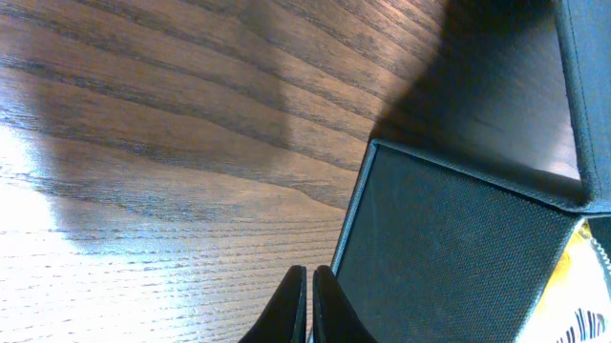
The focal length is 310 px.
1. Work out how far the point at x=430, y=42 is from the camera's viewpoint.
Approx. 14.4 cm.
2. Work out how far the point at x=204, y=266 is from the camera's viewpoint.
Approx. 12.1 cm.
3. Work out how far the point at x=363, y=112 is from the camera's viewpoint.
Approx. 13.7 cm.
4. Work out how far the point at x=410, y=116 is from the camera's viewpoint.
Approx. 15.4 cm.
5. Work out how far the point at x=207, y=127 is from the camera's viewpoint.
Approx. 10.3 cm.
6. Work out how far the point at x=116, y=58 is from the camera's viewpoint.
Approx. 8.4 cm.
7. Find the depth of the point at x=136, y=173.
Approx. 9.7 cm.
